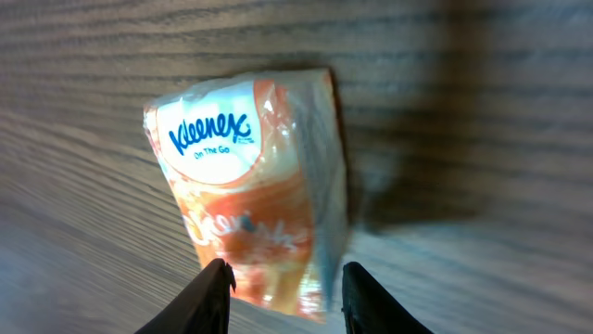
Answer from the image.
finger alignment to the packet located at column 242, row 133: Left by 1.2 centimeters, up by 4.8 centimeters.
camera range to the packet: 7.4 centimeters.
